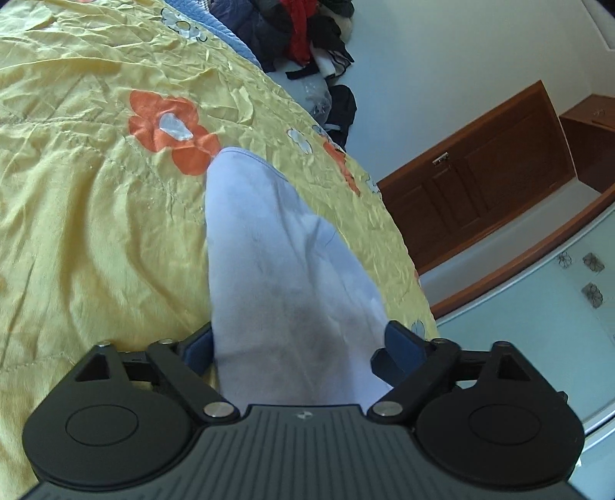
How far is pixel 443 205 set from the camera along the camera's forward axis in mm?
2008

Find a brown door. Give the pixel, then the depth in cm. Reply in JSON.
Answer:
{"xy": [481, 185], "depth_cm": 185.9}

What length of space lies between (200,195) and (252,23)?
4.113ft

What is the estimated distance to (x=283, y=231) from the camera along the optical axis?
0.183 metres

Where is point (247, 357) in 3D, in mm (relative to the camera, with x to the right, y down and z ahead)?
(-25, 45, 121)

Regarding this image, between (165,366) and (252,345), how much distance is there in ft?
0.176

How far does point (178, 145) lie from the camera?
190 millimetres

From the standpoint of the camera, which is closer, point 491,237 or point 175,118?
point 175,118

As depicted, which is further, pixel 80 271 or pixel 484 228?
pixel 484 228

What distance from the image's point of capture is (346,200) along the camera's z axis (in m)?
0.481

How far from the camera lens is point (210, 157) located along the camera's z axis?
21.6 centimetres

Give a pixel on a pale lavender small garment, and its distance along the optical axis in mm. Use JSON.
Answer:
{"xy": [277, 262], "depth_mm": 164}

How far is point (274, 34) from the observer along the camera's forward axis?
1.019 metres

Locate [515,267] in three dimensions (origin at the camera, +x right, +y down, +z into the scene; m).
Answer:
(0.922, 0.054, 1.008)

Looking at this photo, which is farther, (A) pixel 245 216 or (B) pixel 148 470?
(A) pixel 245 216

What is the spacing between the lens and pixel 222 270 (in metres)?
0.144

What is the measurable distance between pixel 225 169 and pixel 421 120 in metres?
1.978

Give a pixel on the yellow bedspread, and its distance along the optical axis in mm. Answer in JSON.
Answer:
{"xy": [96, 231], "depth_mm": 111}

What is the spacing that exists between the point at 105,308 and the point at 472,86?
2240 mm

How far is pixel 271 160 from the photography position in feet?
1.027
